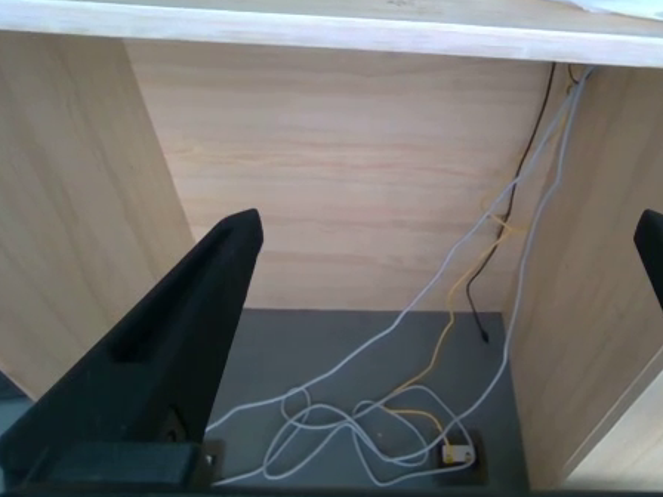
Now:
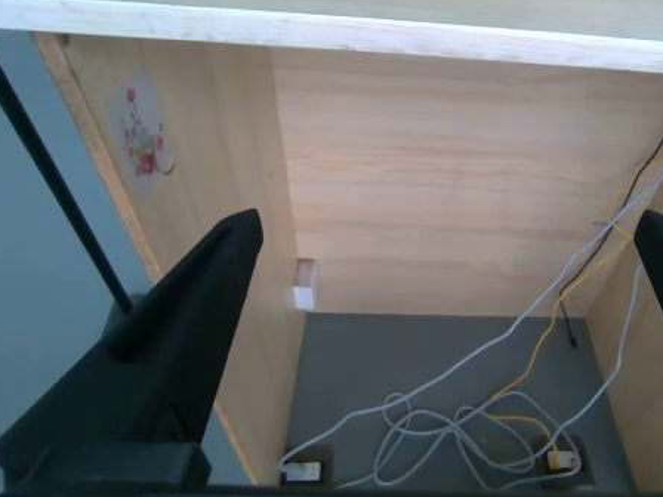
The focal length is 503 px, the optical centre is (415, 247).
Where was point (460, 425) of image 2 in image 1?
[357, 419]
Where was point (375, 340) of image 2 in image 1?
[285, 334]
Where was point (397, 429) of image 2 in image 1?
[292, 423]
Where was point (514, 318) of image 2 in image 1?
[428, 313]
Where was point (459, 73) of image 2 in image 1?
[316, 65]
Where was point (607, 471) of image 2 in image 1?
[500, 463]
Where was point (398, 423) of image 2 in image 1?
[295, 417]
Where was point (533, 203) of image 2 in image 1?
[422, 196]
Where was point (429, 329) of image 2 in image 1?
[342, 323]
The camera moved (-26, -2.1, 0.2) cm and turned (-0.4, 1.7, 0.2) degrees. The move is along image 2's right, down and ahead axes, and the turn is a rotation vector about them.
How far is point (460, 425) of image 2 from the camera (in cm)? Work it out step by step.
Match in image 1: (357, 419)
Lens distortion: small
Without the rotation = (357, 419) rotated by (0.4, -1.7, -0.2) degrees = (343, 416)
Parallax in x = 343 − 460 = -117 px
Pixels from centre = 343 − 415 = -72 px
Depth = (focal length × move right − pixels from centre × move ahead) / parallax = (503 × (-26) − (-72) × 0.2) / (-117) = (-13078 − (-14.4)) / (-117) = -13063.6 / (-117) = 111.7 cm
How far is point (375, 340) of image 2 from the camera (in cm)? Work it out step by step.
Match in image 1: (285, 334)
Lens distortion: small
Without the rotation = (285, 334) rotated by (0.4, -1.7, -0.2) degrees = (269, 332)
Parallax in x = 269 − 375 = -106 px
Pixels from centre = 269 − 415 = -146 px
Depth = (focal length × move right − pixels from centre × move ahead) / parallax = (503 × (-26) − (-146) × 0.2) / (-106) = (-13078 − (-29.2)) / (-106) = -13048.8 / (-106) = 123.1 cm
